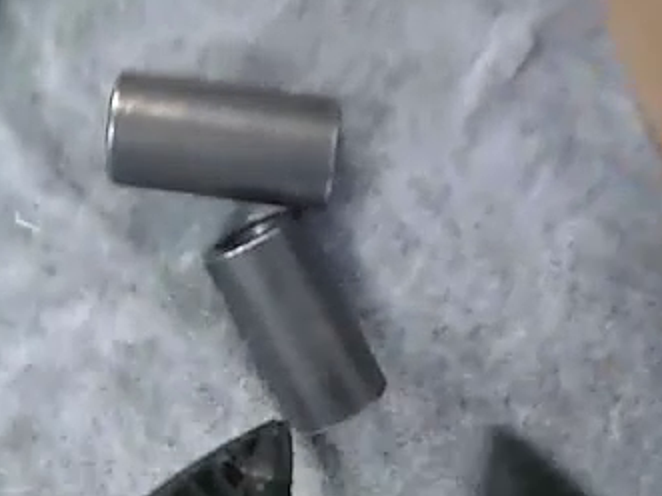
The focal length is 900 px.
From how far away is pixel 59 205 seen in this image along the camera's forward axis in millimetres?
149

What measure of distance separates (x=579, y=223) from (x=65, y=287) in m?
0.087

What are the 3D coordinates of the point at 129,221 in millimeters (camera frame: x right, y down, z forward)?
(-33, -4, 150)

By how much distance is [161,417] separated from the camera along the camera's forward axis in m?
0.154

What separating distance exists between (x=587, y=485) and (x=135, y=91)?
0.104 m

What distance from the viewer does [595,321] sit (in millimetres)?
156

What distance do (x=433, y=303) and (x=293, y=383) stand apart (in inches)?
1.09

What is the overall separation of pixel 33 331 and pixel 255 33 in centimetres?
6.0

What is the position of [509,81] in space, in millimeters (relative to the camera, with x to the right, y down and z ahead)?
(30, -28, 153)

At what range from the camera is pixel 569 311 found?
6.12 inches

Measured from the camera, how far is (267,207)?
151 mm

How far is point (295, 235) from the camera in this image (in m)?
0.149

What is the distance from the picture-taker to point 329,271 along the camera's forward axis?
152mm

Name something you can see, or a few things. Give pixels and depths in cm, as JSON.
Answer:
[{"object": "dark sleeve", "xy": [295, 319], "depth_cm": 14.9}]

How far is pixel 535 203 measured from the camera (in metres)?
0.154
